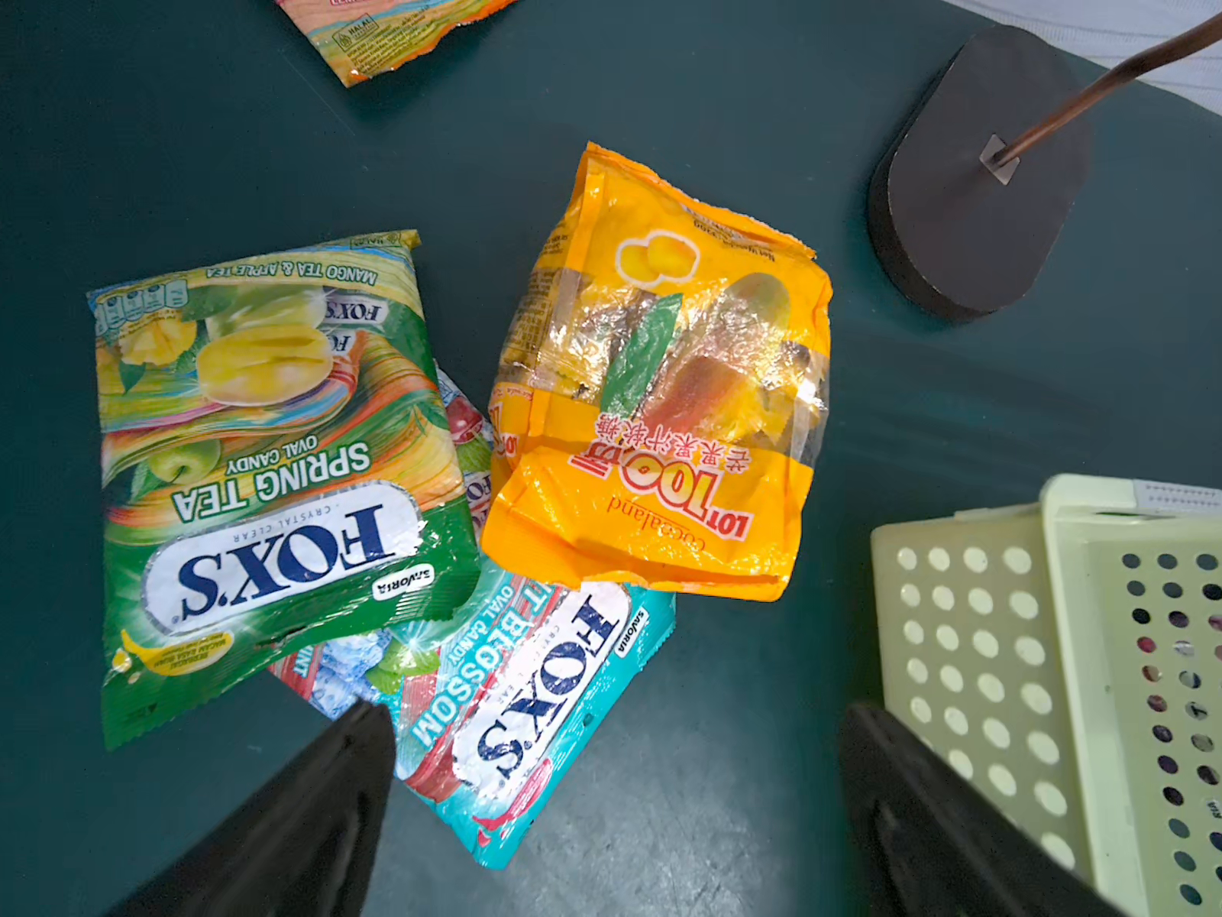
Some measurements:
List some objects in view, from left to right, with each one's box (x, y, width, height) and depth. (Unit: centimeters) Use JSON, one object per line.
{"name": "green candy bag", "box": [89, 231, 390, 517], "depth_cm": 19.6}
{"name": "light blue candy bag", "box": [273, 381, 402, 488], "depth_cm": 21.3}
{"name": "orange candy bag", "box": [482, 144, 350, 457], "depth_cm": 22.4}
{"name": "black lamp base", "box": [868, 26, 223, 295], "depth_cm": 31.0}

